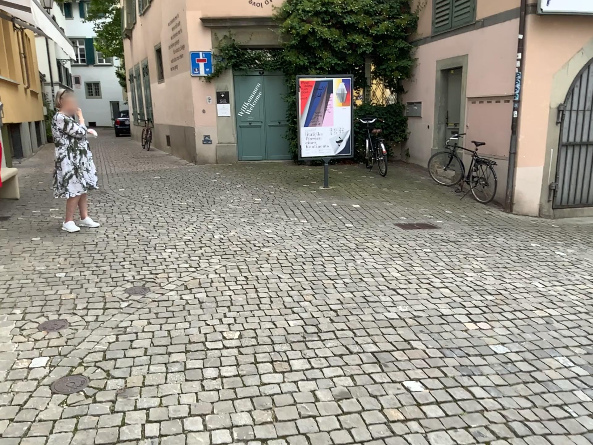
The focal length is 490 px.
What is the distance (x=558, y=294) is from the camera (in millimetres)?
4121

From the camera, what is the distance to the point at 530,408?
2.52m

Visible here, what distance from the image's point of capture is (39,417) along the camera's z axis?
2.29 metres

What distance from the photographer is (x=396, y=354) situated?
299 centimetres

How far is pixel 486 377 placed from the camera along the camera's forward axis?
2785 mm

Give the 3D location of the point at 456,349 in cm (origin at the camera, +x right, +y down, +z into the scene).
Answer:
(103, 80, 309)

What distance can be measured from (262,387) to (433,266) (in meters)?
2.65

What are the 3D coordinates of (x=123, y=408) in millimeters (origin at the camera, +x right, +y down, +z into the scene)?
(-817, 896, 2385)

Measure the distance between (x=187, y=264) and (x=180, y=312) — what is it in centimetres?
108

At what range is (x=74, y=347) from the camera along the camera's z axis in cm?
295

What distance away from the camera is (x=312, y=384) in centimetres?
263

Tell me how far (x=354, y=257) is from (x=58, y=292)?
2673 mm

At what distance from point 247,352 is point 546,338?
2.02m

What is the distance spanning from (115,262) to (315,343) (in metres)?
2.32

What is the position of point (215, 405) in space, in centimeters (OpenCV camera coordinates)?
(-37, 90, 242)

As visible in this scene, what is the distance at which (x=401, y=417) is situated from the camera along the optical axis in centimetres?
237

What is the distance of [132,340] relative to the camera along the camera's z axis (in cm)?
306
